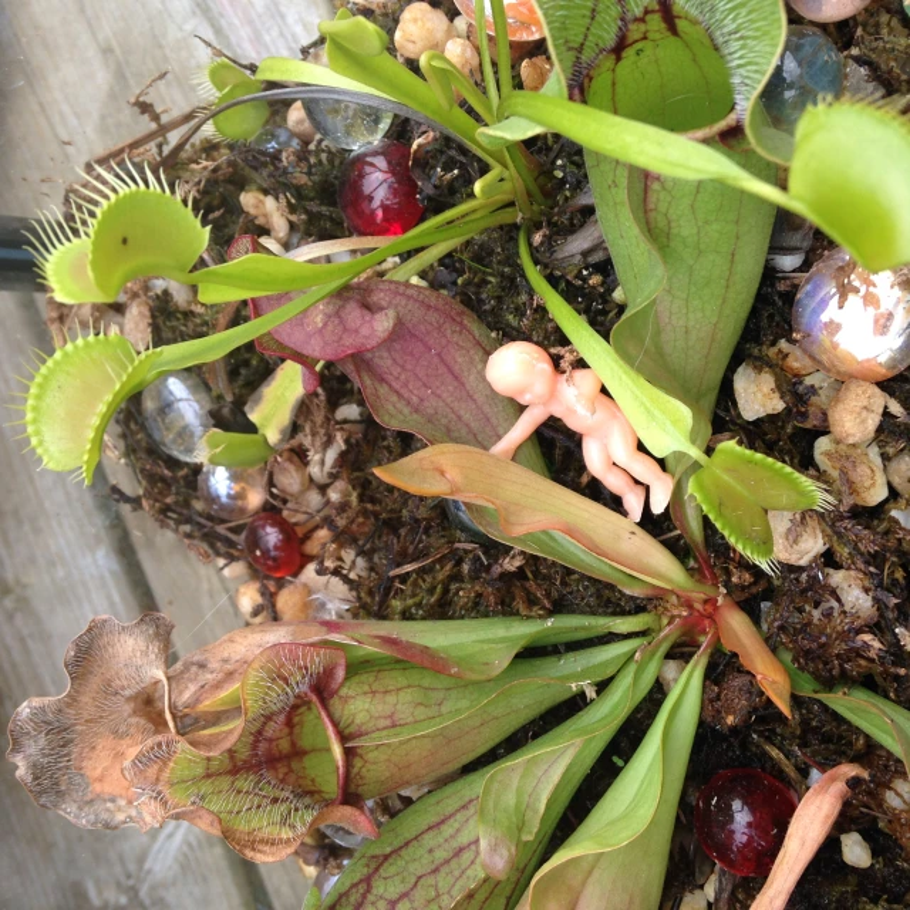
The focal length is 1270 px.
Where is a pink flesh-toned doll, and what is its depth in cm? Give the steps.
Location: (579, 417)
Edge pixels: (495, 351), (668, 501)
Size in pixels = sqrt((668 - 495)^2 + (501 - 351)^2) = 229 px
Actual size: about 2.9 cm
Distance = focal length * actual size / size in pixels = 1270 * 2.9 / 229 = 16.1 cm
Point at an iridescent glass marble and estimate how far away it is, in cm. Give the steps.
Location: (853, 319)
Edge pixels: (815, 265), (895, 373)
Size in pixels = sqrt((895 - 815)^2 + (373 - 265)^2) = 134 px
Actual size: about 1.5 cm
Distance = focal length * actual size / size in pixels = 1270 * 1.5 / 134 = 14.2 cm
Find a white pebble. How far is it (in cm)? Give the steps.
Location: (853, 469)
Edge pixels: (816, 440), (886, 496)
Size in pixels = sqrt((886 - 816)^2 + (496 - 440)^2) = 90 px
Actual size: about 1.1 cm
Distance = focal length * actual size / size in pixels = 1270 * 1.1 / 90 = 15.5 cm
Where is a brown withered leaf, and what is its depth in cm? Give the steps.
Location: (95, 724)
Edge pixels: (61, 812), (147, 613)
Size in pixels = sqrt((147 - 61)^2 + (812 - 613)^2) = 217 px
Actual size: about 2.7 cm
Distance = focal length * actual size / size in pixels = 1270 * 2.7 / 217 = 15.8 cm
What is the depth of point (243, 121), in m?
0.181
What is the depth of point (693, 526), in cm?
16.1
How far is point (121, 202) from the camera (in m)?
0.124
